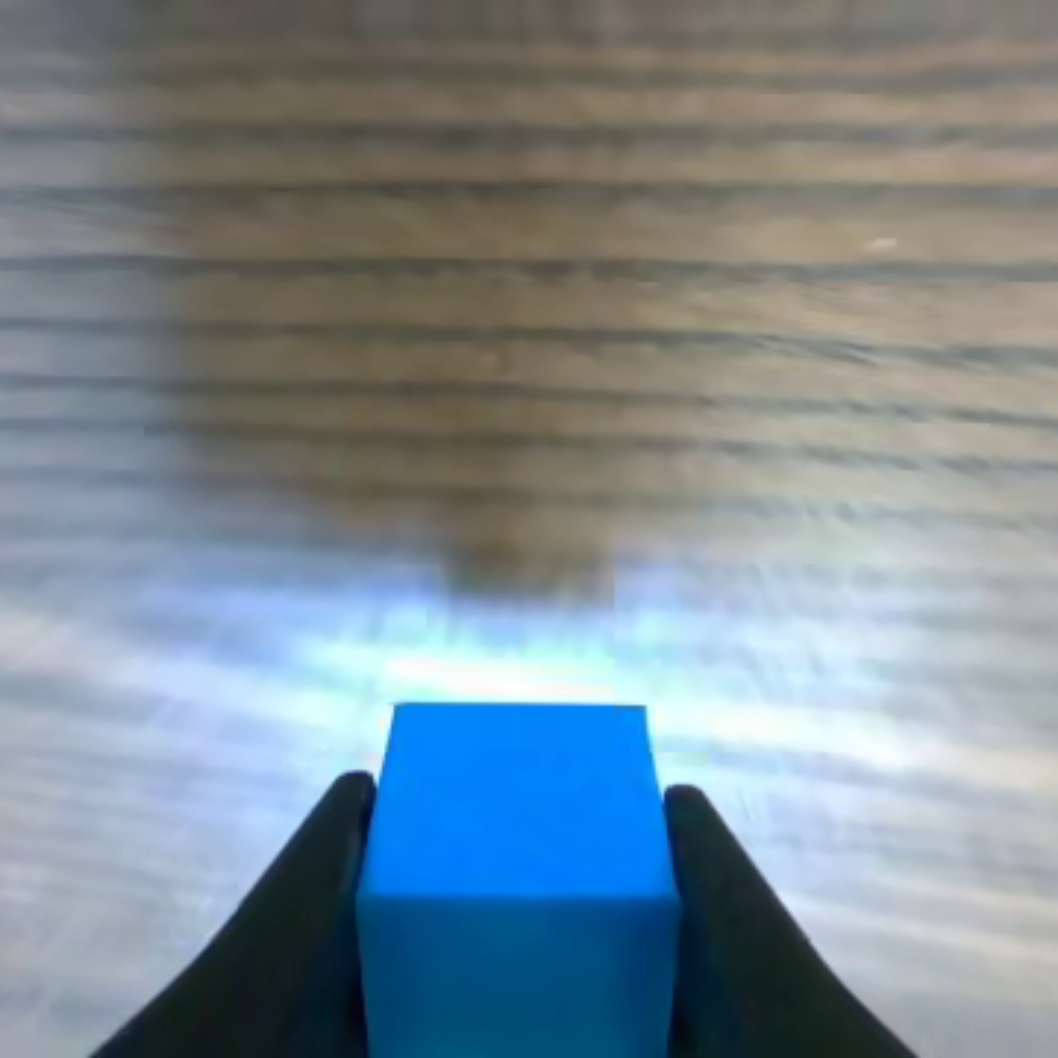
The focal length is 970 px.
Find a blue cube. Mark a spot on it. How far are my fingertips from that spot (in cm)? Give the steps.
Where the fingertips would meet: pixel (518, 835), depth: about 9.9 cm
Blue cube: pixel (515, 891), depth: about 7.7 cm
Forward = object depth - fingertip depth = 7.7 - 9.9 = -2.2 cm
Right of the fingertips: about 0.0 cm
Down from the fingertips: about -0.2 cm
Distance = sqrt(forward^2 + right^2 + down^2) = sqrt((-2.2)^2 + 0.0^2 + (-0.2)^2) = 2.2 cm
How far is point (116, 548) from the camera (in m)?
0.14
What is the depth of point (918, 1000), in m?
0.17
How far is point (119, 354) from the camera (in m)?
0.13
